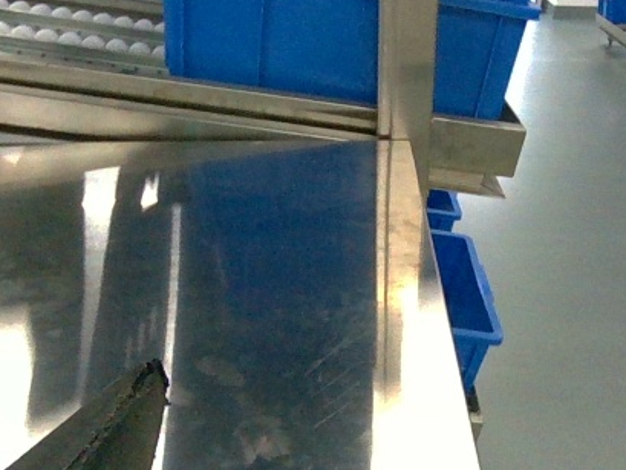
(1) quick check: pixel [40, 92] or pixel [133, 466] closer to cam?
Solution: Pixel [133, 466]
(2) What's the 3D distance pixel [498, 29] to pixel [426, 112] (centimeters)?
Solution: ~15.0 centimetres
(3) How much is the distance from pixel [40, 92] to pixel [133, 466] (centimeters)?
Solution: ~78.0 centimetres
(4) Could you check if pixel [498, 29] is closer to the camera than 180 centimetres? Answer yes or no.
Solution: Yes
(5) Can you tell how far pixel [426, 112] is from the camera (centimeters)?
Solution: ~72.0 centimetres
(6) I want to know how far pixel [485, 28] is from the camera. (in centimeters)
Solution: ~75.0 centimetres
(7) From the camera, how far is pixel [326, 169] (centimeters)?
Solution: ~68.1 centimetres
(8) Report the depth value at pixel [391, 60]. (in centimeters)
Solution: ~69.2 centimetres
